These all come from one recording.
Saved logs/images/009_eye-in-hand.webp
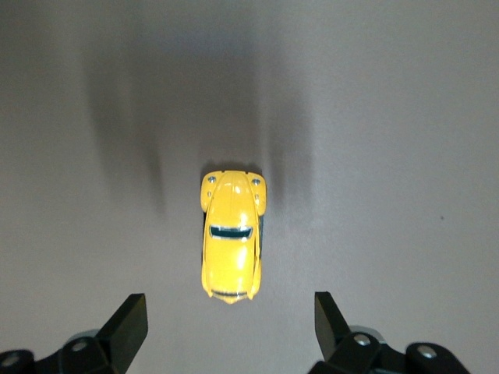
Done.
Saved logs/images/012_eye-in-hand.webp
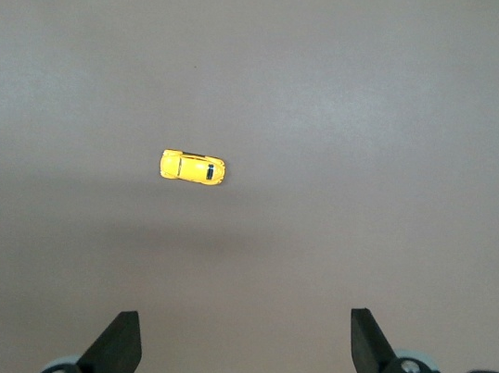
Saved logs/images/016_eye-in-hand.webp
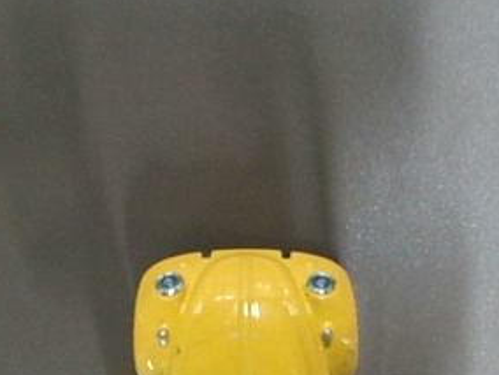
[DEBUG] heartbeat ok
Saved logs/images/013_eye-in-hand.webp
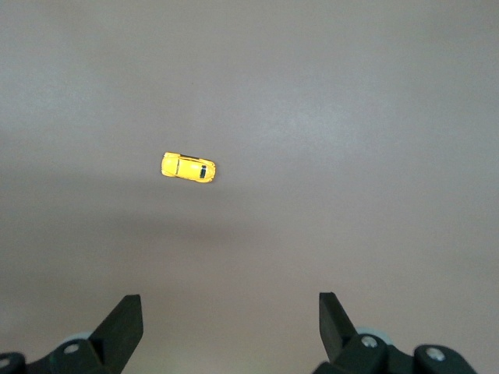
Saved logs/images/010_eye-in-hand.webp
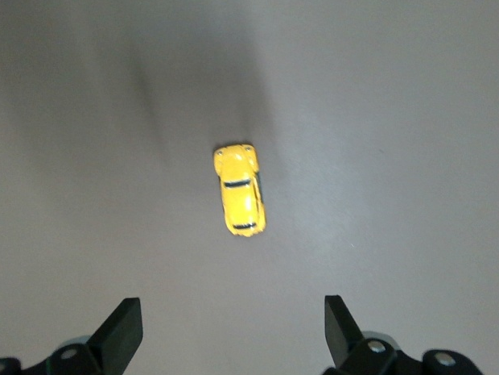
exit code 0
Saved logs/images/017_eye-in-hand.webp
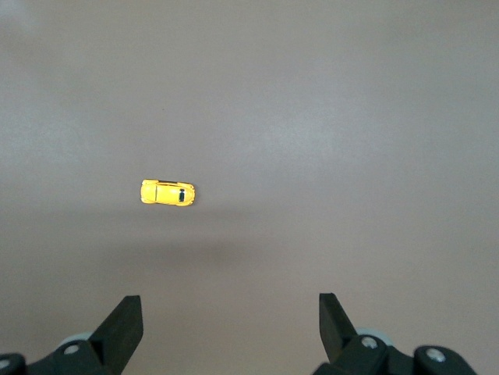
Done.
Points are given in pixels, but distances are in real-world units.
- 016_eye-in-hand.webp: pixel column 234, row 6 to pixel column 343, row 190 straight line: 1.8 inches
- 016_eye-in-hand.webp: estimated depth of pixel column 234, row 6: 5.6 inches
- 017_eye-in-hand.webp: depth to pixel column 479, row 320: 24.7 inches
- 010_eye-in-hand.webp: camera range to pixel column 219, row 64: 12.9 inches
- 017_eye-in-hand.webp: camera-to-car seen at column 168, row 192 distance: 22.6 inches
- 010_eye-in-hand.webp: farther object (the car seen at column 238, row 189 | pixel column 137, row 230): Pixel column 137, row 230
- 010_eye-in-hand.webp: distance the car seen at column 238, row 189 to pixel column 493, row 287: 13.3 inches
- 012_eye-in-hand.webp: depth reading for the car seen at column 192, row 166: 22.7 inches
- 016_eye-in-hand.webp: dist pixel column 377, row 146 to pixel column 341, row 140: 0.3 inches
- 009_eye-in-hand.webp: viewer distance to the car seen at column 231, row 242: 7.7 inches
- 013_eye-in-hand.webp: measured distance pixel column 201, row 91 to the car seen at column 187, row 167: 6.1 inches
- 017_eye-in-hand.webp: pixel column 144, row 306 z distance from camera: 24.7 inches
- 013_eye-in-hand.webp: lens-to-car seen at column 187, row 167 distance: 22.6 inches
